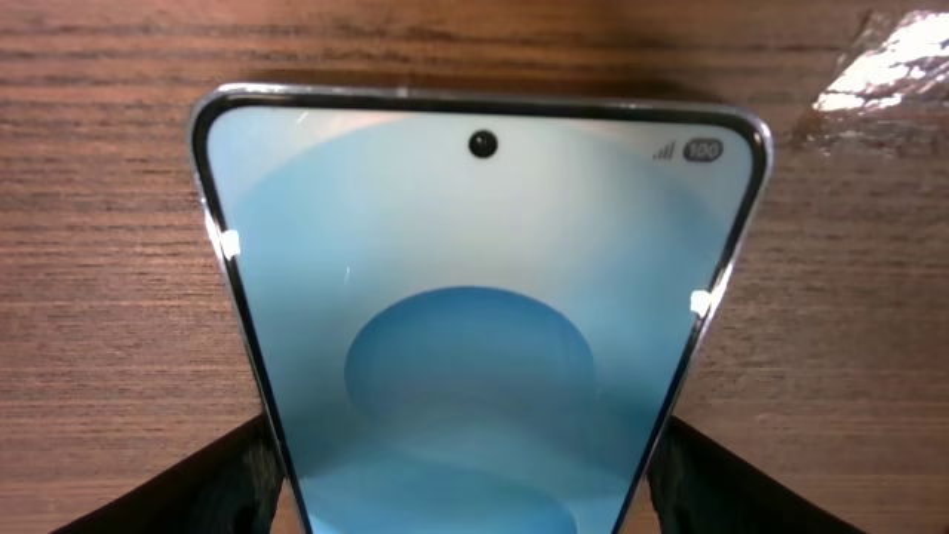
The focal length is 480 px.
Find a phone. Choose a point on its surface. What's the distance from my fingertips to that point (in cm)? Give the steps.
Where the fingertips would meet: at (470, 438), depth: about 9.5 cm
Phone: at (476, 244), depth: about 6.5 cm
Ahead = object depth - fingertip depth = 6.5 - 9.5 = -3.0 cm
Right of the fingertips: about 0.1 cm
Down from the fingertips: about -3.7 cm
Total distance = sqrt(ahead^2 + right^2 + down^2) = sqrt((-3.0)^2 + 0.1^2 + (-3.7)^2) = 4.8 cm
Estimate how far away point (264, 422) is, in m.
0.09
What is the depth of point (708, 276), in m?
0.07
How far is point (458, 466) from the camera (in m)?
0.09
